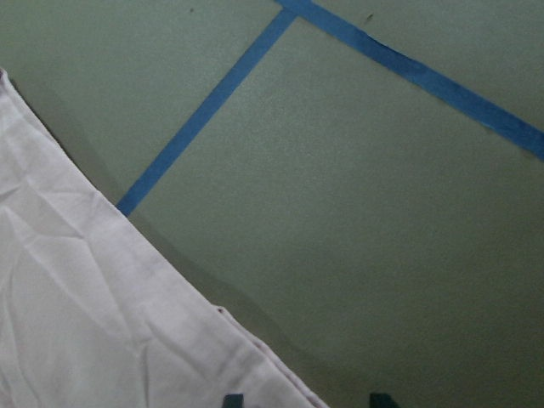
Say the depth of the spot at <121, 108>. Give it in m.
~0.221 metres.
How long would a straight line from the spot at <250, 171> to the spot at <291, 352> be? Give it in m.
~0.084 metres.
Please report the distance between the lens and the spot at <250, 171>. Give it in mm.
~189 millimetres.
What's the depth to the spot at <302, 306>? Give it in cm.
~16.7 centimetres.
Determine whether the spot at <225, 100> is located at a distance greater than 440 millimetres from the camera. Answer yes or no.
No.
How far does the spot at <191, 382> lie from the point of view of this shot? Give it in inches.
~6.7 inches.
